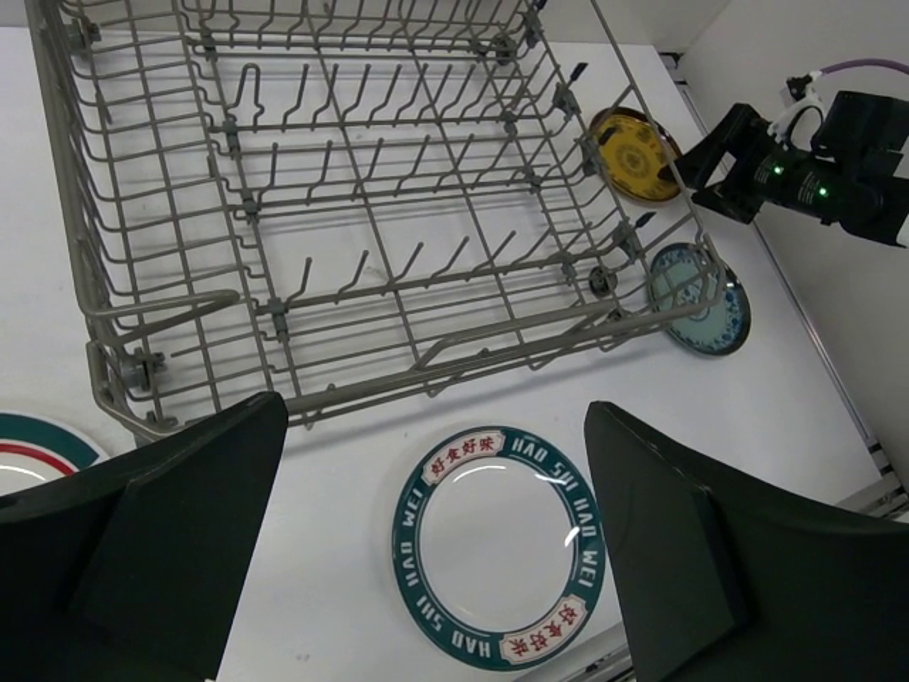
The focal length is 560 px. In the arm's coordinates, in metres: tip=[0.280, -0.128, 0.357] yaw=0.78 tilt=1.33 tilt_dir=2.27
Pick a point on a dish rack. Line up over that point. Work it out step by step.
Dish rack: at (338, 205)
Going straight down, the gripper lands at: (301, 533)
Offset right in the picture ≈ -0.005 m (measured parallel to the ground, though from here the point appears right of the landing spot)
Offset up in the picture ≈ 0.308 m
Picture right, in the arm's axes = (cos(yaw), sin(yaw)) = (cos(0.78), sin(0.78)) = (0.711, 0.703)
Picture up, in the arm's axes = (-sin(yaw), cos(yaw)) = (-0.703, 0.711)
Move = offset right × picture right + offset up × picture up = -0.005 × (0.711, 0.703) + 0.308 × (-0.703, 0.711) = (-0.220, 0.215) m
Target = tip + move = (0.280, -0.128) + (-0.220, 0.215) = (0.060, 0.087) m
Length of the move = √((-0.220)² + 0.215²) = 0.308 m
Lined up before the move (within 0.02 m)? 0.308 ≥ 0.02, so no
